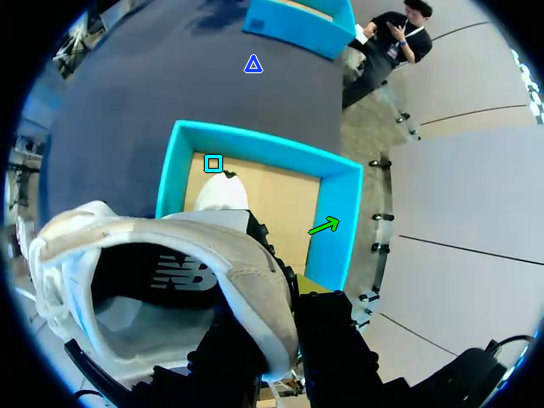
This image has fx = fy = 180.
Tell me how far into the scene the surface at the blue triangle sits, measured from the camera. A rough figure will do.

34 centimeters

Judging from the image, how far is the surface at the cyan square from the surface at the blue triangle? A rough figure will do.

29 centimeters

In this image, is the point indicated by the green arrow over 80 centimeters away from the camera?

nope

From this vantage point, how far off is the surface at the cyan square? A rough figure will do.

33 centimeters

